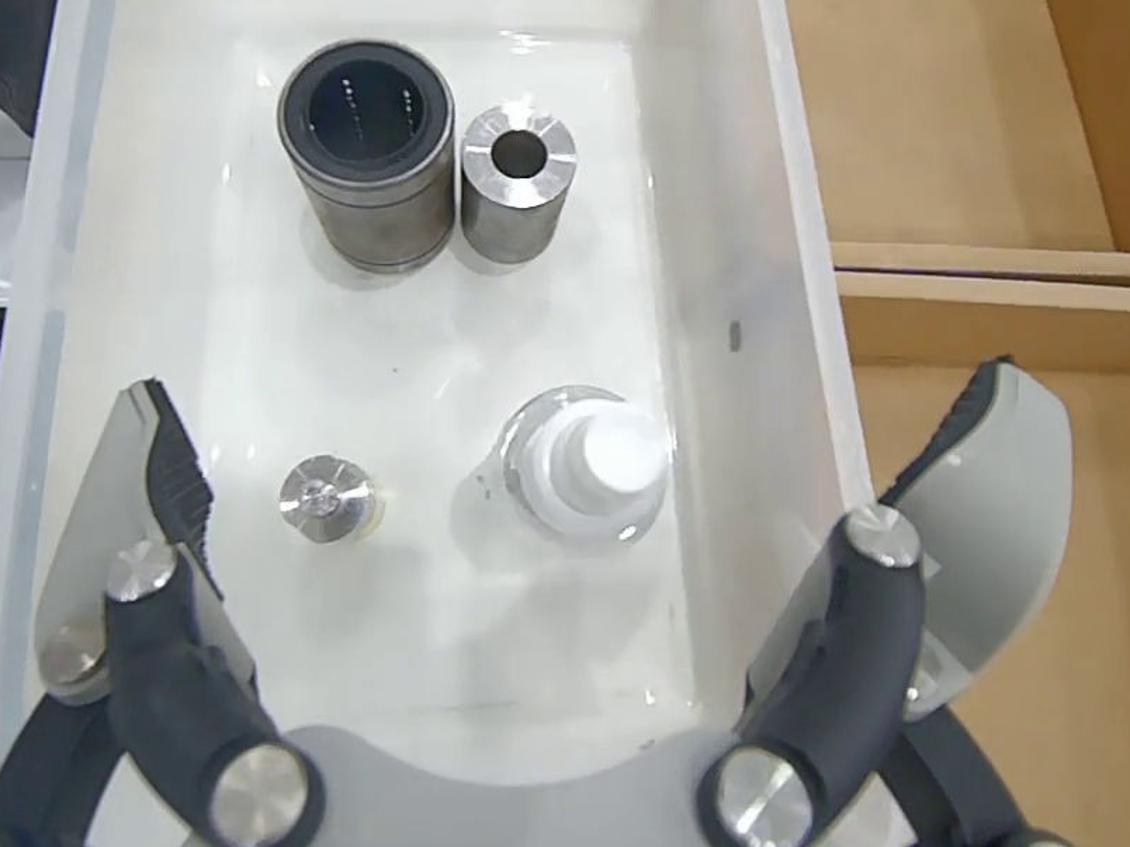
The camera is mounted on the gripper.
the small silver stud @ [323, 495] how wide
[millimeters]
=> 26 millimeters.
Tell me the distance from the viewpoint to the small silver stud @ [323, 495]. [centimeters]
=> 18.9 centimeters.
